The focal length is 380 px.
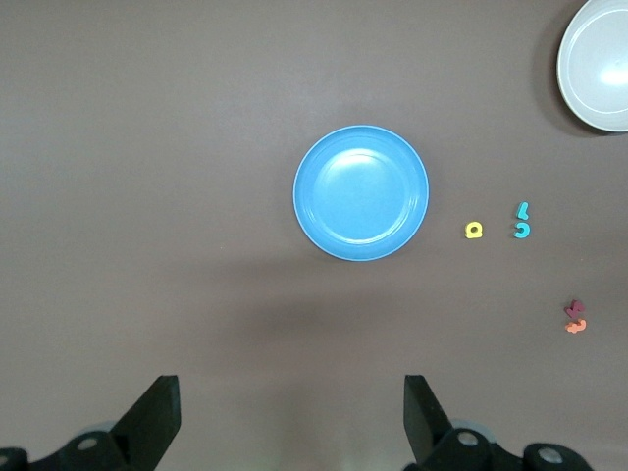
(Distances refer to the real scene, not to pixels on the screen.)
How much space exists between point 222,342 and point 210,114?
35.3cm

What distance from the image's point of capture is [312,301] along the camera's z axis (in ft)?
1.97

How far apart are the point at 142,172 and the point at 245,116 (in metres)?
0.17

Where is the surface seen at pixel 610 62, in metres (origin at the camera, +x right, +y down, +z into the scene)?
(0.423, -0.256, 0.545)

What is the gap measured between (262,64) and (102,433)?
0.53m

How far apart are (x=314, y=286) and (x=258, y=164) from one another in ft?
0.67

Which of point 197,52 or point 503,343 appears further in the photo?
point 503,343

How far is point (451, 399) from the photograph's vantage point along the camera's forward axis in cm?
63.5

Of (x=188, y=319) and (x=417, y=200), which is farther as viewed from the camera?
(x=188, y=319)

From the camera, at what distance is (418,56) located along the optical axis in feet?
1.78

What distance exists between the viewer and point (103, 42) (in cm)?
53.1

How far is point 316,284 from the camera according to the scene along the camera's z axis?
1.958ft

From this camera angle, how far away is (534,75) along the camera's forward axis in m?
0.55

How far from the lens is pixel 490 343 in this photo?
0.62 meters

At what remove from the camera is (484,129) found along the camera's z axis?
56.3 cm

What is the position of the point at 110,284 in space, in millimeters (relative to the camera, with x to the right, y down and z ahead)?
(-324, 69, 592)

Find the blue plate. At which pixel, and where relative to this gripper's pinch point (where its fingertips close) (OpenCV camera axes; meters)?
(361, 191), offset (0.077, -0.134, 0.404)

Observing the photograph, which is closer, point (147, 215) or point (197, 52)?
point (197, 52)
